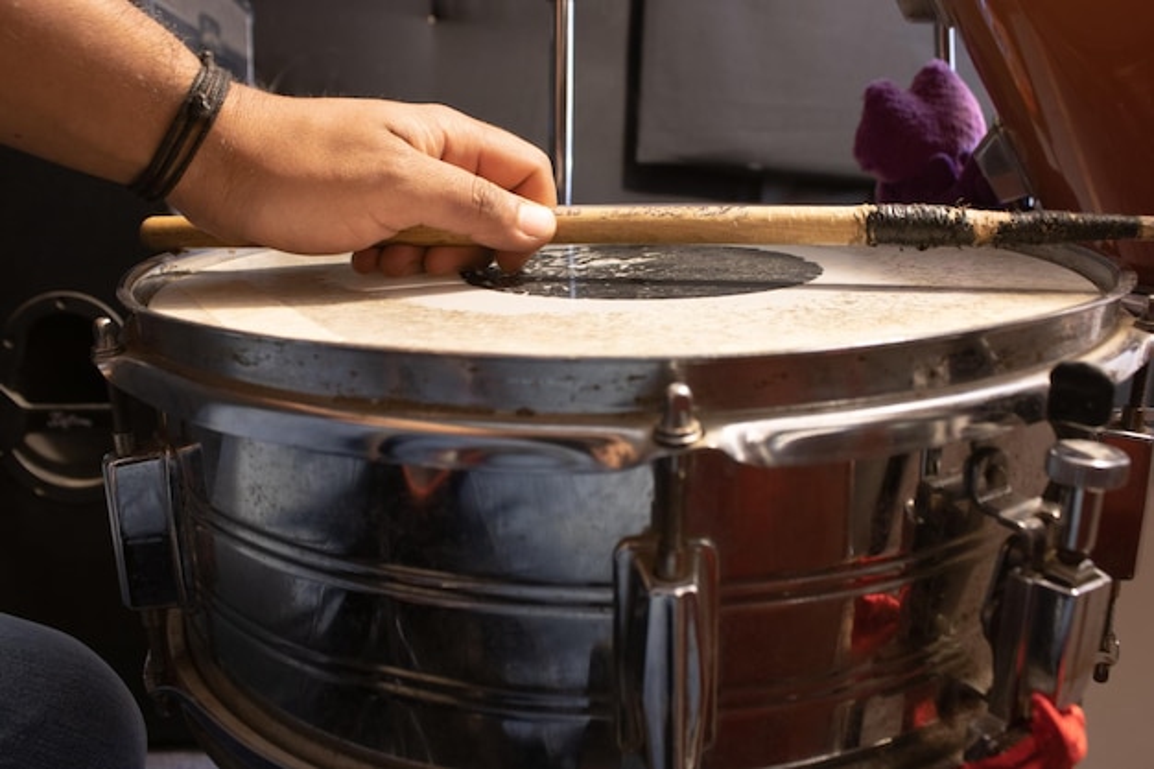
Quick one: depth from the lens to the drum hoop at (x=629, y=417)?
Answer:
417 mm.
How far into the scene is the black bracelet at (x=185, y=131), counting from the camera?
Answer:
518 mm.
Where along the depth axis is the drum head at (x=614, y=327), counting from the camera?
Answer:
472 mm.
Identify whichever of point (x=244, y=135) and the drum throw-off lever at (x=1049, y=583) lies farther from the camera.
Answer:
Point (x=244, y=135).
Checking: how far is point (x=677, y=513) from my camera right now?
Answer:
415 mm.
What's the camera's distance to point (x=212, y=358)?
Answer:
470 mm.
